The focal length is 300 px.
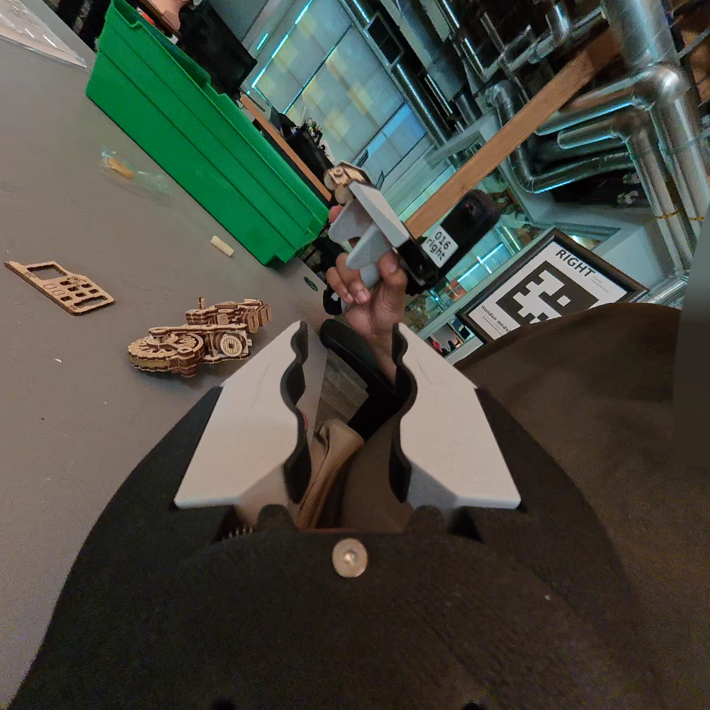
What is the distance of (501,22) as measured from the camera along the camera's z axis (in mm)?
3102

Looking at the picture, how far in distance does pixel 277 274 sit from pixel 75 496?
370 millimetres

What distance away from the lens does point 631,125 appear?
1.96 m

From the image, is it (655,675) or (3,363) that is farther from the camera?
(3,363)

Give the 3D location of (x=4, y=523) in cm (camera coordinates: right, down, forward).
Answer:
(-11.7, 5.6, 10.0)

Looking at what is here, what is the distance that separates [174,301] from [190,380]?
2.99 inches

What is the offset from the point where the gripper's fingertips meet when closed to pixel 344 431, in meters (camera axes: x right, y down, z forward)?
(-0.014, 0.118, 0.253)

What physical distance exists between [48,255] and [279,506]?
221mm

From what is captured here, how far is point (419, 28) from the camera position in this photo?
147.96 inches

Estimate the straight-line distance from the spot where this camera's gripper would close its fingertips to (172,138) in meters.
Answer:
0.38

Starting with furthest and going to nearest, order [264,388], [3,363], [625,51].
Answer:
[625,51] → [3,363] → [264,388]

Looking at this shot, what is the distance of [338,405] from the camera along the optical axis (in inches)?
74.36

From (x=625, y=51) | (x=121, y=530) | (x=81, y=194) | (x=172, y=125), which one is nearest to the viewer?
(x=121, y=530)

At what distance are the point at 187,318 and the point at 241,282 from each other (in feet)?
0.48

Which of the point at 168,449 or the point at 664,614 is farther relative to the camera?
the point at 664,614

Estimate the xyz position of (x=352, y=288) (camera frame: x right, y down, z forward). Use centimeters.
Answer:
(-0.3, -7.0, 31.4)

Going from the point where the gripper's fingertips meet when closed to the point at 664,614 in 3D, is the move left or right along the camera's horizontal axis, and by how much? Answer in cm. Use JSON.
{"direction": "right", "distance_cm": 14.5}

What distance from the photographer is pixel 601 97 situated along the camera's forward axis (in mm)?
2005

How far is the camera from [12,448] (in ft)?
0.37

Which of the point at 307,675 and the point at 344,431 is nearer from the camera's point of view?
the point at 307,675

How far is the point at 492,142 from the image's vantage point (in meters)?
2.38

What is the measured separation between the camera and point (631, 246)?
2.48 meters

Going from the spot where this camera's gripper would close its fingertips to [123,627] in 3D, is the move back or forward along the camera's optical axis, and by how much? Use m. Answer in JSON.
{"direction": "back", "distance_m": 0.110}

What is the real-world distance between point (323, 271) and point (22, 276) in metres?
2.14

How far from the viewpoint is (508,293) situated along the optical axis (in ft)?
2.51

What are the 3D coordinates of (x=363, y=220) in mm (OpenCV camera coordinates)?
(8, -126, 280)

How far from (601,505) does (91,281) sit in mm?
341
